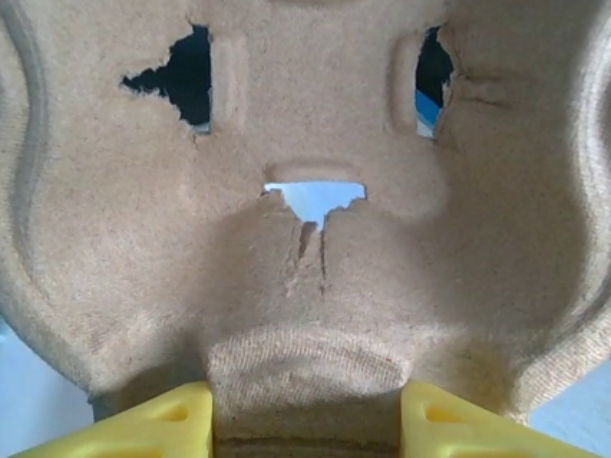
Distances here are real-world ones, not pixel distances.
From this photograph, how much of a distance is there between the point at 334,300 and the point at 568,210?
0.122ft

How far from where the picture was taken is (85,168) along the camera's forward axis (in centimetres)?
8.8

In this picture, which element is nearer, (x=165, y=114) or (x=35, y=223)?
(x=35, y=223)

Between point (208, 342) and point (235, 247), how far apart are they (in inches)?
0.84

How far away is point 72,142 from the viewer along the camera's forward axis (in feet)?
0.274

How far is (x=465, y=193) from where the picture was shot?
0.323ft

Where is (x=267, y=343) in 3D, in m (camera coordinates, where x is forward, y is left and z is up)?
(0.085, 0.006, -0.017)

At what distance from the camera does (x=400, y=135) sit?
111 mm

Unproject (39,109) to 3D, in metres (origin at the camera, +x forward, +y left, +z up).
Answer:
(0.077, 0.038, 0.017)

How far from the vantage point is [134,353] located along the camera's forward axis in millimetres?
90

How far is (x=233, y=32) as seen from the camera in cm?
10.6

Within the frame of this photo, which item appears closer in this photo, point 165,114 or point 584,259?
point 584,259

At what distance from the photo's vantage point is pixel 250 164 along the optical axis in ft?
0.371

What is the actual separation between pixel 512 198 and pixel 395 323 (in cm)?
2.7

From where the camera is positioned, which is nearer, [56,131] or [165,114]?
[56,131]

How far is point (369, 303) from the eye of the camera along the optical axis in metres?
0.090

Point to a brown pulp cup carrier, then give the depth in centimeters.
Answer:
(313, 154), 11.2 centimeters
